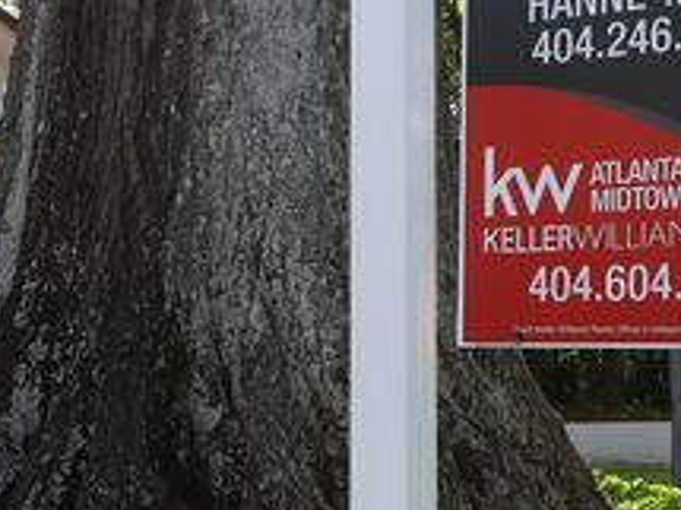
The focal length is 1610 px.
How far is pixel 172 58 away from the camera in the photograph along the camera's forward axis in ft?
15.5

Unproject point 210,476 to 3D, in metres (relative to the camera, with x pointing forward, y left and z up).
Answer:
(4.24, 0.34, -0.58)

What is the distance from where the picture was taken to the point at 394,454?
2799 millimetres

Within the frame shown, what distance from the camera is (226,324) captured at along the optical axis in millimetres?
4436

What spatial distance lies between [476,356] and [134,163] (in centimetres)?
126

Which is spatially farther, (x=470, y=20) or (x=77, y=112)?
(x=77, y=112)

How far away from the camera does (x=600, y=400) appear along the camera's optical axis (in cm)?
2412

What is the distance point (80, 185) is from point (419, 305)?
221cm

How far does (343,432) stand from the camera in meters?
4.33

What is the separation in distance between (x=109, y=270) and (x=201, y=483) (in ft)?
2.47

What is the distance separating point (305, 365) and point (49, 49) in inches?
56.2

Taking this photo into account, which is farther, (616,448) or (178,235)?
(616,448)

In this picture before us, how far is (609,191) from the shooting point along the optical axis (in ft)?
9.24

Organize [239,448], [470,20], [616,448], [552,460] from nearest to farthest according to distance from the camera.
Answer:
[470,20] < [239,448] < [552,460] < [616,448]

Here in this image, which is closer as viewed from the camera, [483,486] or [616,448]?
[483,486]

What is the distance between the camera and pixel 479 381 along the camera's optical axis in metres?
5.02

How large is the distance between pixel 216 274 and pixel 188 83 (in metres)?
0.59

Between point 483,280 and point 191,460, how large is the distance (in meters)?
1.59

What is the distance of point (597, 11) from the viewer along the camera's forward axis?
2873mm

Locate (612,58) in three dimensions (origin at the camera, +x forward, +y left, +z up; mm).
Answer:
(2846, -470, 341)

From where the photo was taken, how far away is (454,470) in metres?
4.63

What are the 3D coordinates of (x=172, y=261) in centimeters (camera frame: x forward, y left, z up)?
(454, 48, -2)

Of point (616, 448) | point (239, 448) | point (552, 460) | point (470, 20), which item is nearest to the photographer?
point (470, 20)
